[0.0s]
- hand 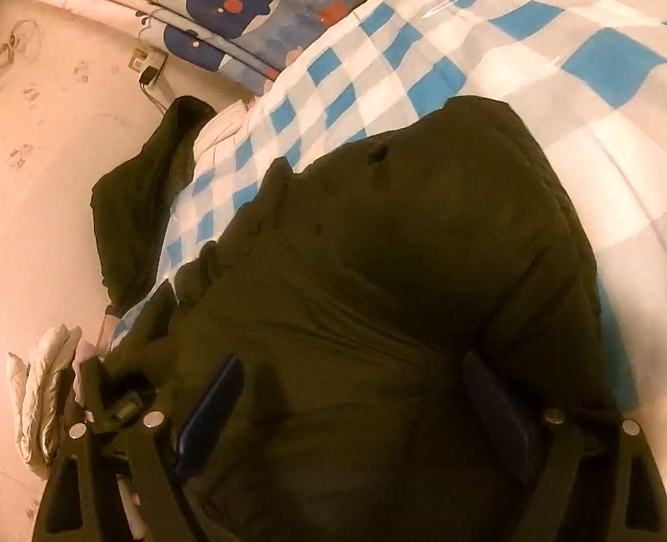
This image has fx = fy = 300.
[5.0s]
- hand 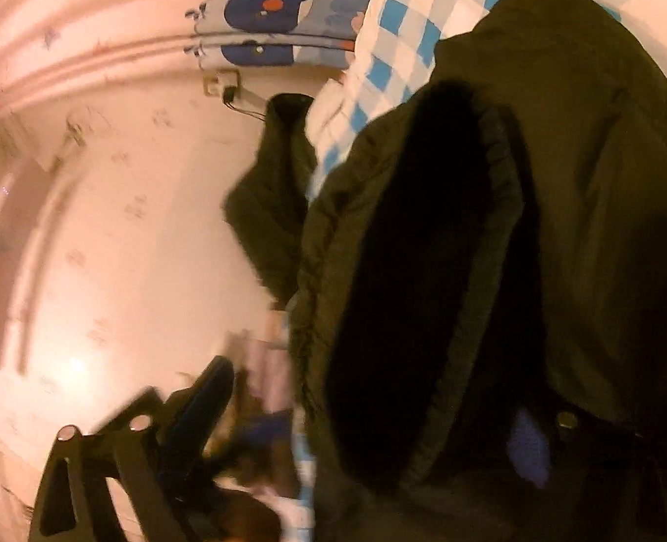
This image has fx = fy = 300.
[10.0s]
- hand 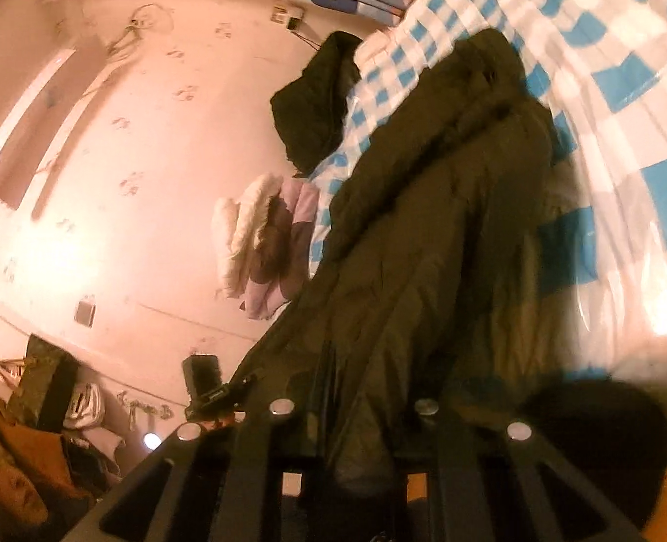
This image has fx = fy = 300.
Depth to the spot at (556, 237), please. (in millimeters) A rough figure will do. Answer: 169 mm
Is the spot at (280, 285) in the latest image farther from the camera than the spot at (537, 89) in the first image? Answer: yes
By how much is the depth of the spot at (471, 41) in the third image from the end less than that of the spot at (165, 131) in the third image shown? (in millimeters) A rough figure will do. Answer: 913 mm
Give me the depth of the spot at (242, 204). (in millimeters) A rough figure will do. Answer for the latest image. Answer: 847 mm
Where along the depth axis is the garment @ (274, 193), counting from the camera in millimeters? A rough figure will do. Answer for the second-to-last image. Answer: 817 mm
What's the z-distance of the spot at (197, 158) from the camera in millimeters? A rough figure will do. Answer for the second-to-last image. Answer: 1139 mm
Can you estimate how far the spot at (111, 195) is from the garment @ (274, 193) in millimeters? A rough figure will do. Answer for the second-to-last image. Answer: 859 mm
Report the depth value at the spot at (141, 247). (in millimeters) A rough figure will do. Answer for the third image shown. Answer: 983 mm
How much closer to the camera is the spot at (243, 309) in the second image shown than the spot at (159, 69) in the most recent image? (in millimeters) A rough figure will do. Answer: 153 mm
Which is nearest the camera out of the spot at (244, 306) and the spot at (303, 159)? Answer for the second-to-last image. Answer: the spot at (303, 159)
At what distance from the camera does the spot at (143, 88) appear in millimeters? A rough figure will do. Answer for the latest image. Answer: 1086 mm
